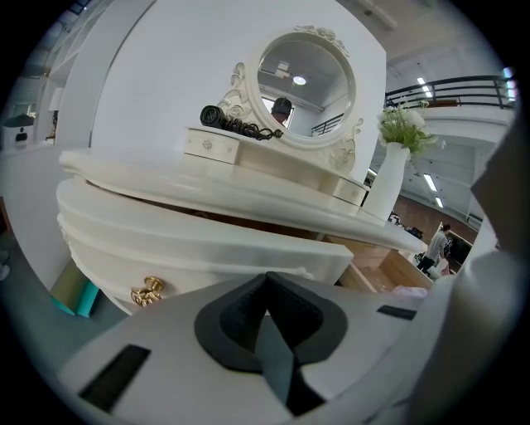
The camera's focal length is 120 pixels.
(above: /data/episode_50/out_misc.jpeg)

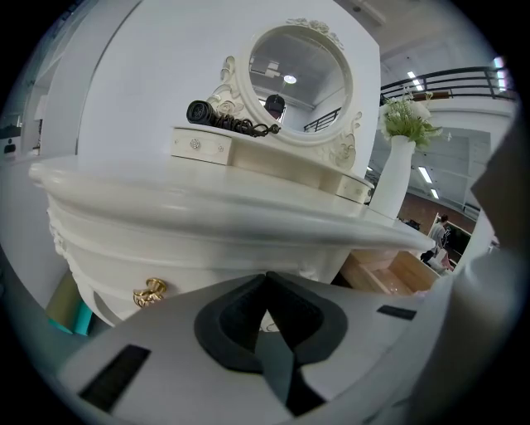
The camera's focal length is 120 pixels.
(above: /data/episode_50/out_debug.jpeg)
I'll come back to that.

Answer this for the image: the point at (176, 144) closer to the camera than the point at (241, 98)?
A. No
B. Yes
B
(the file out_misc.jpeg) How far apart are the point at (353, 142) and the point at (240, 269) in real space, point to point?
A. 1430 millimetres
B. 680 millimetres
B
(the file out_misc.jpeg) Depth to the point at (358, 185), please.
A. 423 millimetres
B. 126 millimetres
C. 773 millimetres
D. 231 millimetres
A
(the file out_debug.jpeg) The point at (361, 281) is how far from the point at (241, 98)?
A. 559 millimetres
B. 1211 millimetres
A
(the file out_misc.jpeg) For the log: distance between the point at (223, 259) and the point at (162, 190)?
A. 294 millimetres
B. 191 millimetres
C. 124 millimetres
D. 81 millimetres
D
